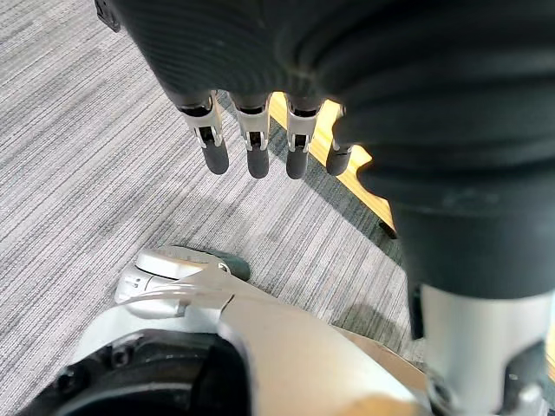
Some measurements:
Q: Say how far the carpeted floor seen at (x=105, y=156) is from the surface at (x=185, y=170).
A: 15 cm.
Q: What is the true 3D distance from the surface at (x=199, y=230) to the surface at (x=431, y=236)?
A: 53 cm.
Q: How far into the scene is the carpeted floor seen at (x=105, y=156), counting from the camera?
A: 52 cm.
